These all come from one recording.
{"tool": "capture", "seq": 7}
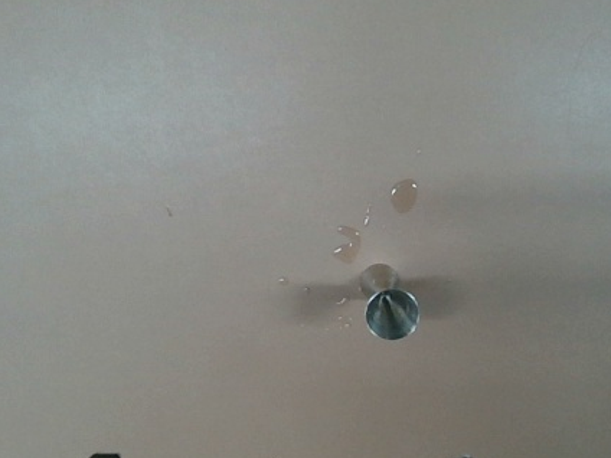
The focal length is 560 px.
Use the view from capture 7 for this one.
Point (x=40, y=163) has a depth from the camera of 59.0 cm.
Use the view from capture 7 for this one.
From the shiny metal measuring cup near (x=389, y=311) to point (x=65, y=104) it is 38.5 cm.
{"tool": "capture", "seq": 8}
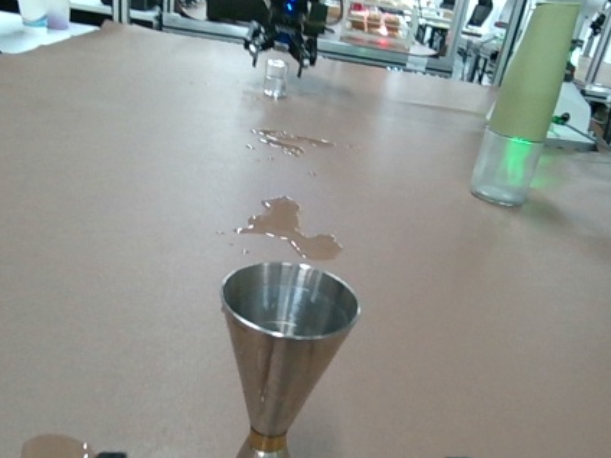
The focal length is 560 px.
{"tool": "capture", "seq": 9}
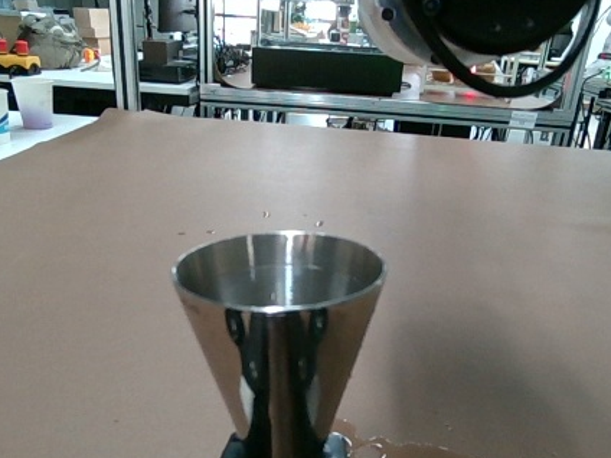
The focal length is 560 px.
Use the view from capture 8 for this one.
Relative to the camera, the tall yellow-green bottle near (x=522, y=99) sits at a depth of 65.6 cm.
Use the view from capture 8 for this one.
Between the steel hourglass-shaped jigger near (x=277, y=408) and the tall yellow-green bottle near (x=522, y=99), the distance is 57.1 cm.
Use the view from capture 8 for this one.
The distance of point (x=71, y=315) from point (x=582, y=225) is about 58.4 cm.
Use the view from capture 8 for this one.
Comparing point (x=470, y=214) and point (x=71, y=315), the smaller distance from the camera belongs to point (x=71, y=315).
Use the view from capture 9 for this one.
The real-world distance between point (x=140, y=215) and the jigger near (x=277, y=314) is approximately 57.1 cm.
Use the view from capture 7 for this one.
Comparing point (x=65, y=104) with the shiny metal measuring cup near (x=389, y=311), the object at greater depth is point (x=65, y=104).
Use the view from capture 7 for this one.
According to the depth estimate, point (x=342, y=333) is 61.0 cm from the camera.
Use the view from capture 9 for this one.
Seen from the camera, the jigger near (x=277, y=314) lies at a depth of 10.2 cm.
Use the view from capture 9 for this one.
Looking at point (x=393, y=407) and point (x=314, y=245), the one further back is point (x=393, y=407).
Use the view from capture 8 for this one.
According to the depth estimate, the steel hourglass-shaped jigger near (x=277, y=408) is 19.6 cm from the camera.
